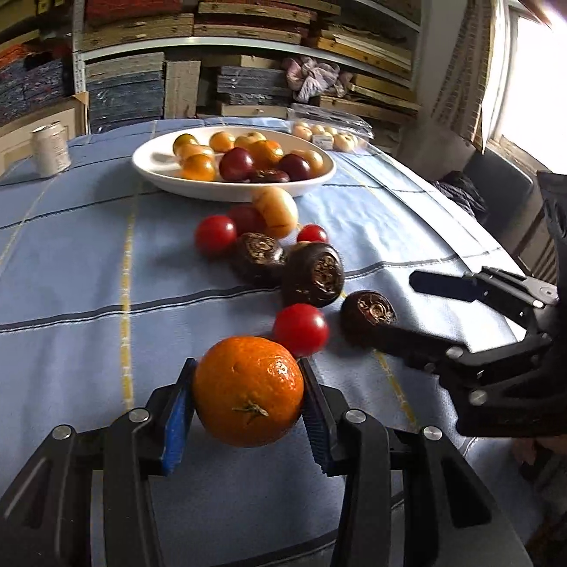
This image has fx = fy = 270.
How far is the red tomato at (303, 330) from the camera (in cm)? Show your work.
True size ≈ 3.2 cm
Opposite edges: (280, 312), (323, 346)
Apparent size = sqrt((323 - 280)^2 + (346 - 312)^2) = 55 px
Depth = focal length * true size / apparent size = 270 * 3.2 / 55 = 15.7 cm
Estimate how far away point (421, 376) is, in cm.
15.1
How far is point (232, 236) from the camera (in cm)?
19.6
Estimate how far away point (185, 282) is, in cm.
19.1
